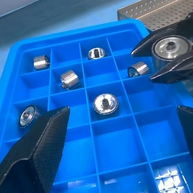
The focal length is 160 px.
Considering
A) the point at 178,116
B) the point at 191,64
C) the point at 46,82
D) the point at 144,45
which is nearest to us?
the point at 178,116

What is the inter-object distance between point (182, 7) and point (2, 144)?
47.7 cm

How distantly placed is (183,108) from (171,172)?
109 mm

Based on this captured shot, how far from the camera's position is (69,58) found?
0.299 meters

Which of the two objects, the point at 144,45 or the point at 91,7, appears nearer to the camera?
the point at 144,45

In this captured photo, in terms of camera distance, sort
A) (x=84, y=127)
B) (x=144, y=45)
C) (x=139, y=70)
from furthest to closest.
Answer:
(x=139, y=70) > (x=84, y=127) > (x=144, y=45)

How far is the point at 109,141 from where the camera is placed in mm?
200

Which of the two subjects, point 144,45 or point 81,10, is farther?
point 81,10

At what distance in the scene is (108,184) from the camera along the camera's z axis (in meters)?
0.171

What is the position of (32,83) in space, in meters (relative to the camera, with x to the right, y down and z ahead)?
(-0.103, -0.021, 0.265)

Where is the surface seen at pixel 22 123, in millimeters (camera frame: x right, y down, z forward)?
(-97, 36, 214)

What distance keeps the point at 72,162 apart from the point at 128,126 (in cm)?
8.2

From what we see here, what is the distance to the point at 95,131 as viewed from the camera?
0.661ft

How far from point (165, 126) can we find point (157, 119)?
0.048 ft

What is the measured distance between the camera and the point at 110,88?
0.227 m

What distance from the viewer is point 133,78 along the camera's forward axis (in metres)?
0.218

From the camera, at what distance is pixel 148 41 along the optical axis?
166 millimetres

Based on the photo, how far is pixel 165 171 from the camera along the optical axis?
167 millimetres

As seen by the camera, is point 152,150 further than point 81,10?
No

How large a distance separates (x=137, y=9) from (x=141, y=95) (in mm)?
261

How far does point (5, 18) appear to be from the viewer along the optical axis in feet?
1.656

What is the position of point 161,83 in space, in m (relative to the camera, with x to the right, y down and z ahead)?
(0.062, -0.013, 0.146)

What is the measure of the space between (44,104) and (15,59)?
3.81 inches
